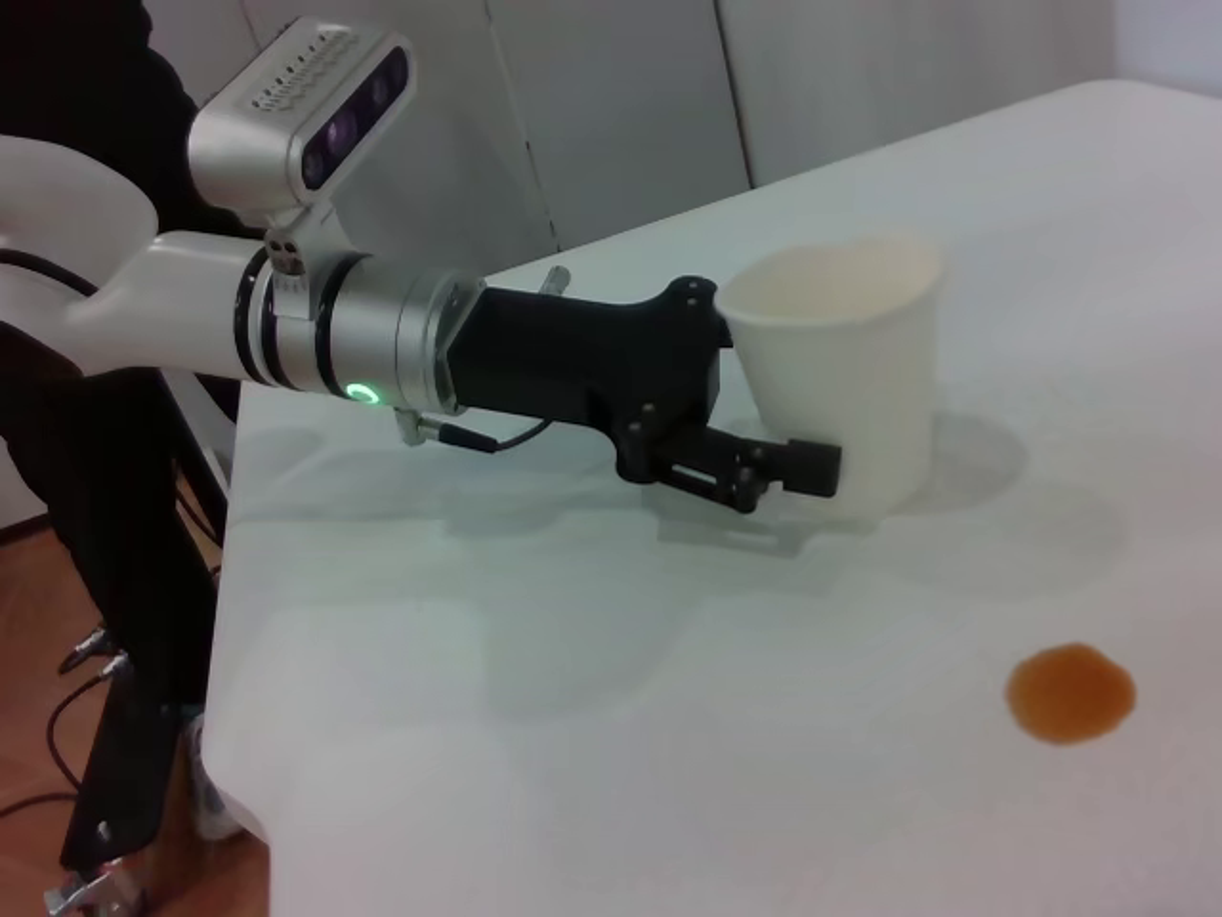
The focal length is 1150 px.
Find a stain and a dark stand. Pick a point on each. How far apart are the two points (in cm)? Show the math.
Stain: pixel (1070, 694), depth: about 31.5 cm
Dark stand: pixel (115, 767), depth: about 146.3 cm
Offset across the image: about 82.2 cm
Depth offset = 146.3 - 31.5 = 114.8 cm
Straight-line distance = sqrt(offset across the image^2 + depth offset^2) = sqrt(82.2^2 + 114.8^2) = 141.2 cm
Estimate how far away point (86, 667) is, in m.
1.815
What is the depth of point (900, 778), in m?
0.303
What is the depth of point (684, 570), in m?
0.405
